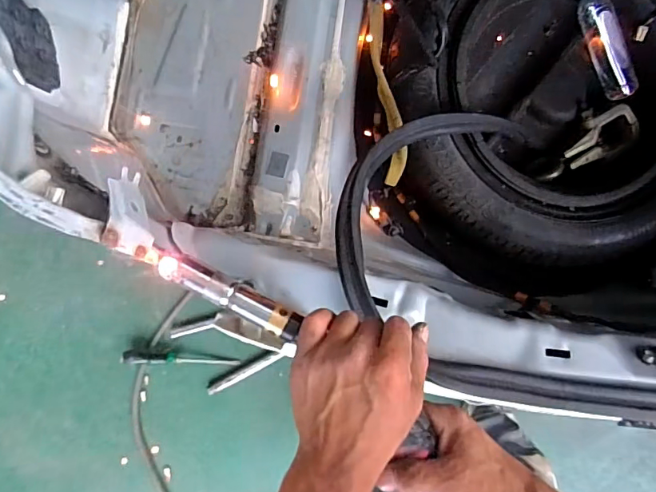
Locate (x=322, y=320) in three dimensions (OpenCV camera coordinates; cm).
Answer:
(-0.2, 5.6, 36.7)

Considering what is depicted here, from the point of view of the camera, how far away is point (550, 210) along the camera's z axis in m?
0.689

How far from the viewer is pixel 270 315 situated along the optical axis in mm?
373

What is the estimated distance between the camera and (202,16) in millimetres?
701

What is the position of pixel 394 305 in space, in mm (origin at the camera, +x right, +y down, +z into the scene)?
(70, 60, 483)

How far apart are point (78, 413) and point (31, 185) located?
109.7cm

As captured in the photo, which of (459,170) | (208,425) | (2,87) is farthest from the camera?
(208,425)

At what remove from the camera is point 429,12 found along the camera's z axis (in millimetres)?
624

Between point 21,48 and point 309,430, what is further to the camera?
point 21,48

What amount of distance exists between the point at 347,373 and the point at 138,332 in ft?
3.379

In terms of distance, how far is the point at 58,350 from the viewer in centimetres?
125.4

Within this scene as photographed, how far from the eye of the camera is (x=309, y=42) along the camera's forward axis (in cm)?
68.4

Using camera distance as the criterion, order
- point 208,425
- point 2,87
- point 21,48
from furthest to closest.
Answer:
point 208,425 > point 21,48 > point 2,87

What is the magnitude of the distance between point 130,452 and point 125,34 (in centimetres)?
97.7

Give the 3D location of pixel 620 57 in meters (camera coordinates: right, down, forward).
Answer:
(0.517, -0.333, 0.744)

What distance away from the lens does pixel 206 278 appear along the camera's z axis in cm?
37.7

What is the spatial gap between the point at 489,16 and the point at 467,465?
654 millimetres

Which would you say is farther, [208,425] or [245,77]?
[208,425]

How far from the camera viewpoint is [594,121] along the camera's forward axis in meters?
0.726

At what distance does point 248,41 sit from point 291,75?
0.286 ft

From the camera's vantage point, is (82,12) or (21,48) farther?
(82,12)

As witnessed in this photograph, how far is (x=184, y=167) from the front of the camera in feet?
2.325

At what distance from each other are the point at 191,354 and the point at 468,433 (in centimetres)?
94.1
